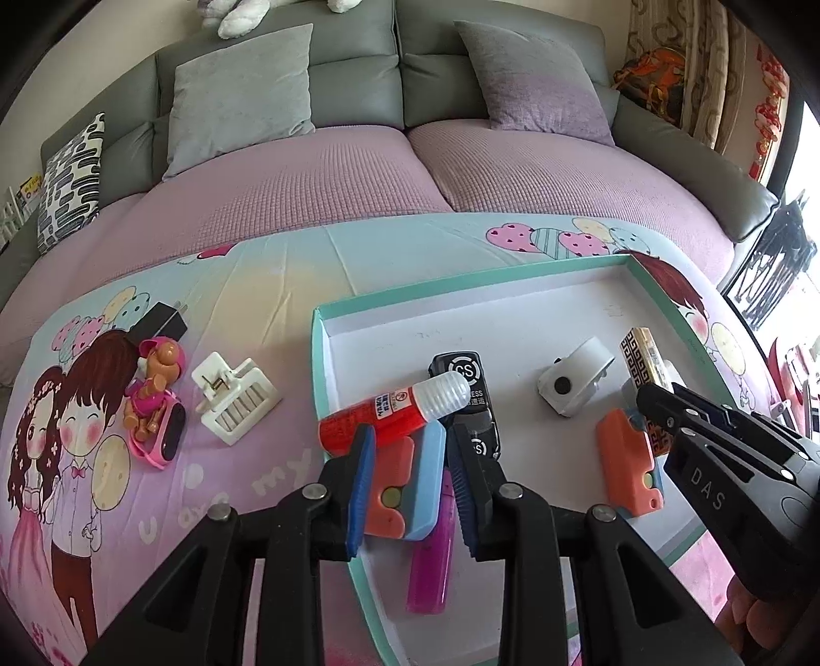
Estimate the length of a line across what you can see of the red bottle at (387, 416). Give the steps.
Physical span ≈ 7.7 cm
Edges: (319, 440), (470, 389)
Span in the image = √((470 - 319)² + (440 - 389)²) = 159 px
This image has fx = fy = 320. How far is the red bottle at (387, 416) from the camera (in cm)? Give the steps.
Depth = focal length · physical span / span in the image = 320 · 7.7 / 159 = 15.5 cm
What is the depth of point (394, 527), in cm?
12.9
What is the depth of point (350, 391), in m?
0.198
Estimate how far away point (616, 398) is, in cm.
18.8
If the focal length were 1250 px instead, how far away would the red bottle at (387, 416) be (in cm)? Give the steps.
Depth = focal length · physical span / span in the image = 1250 · 7.7 / 159 = 60.5 cm
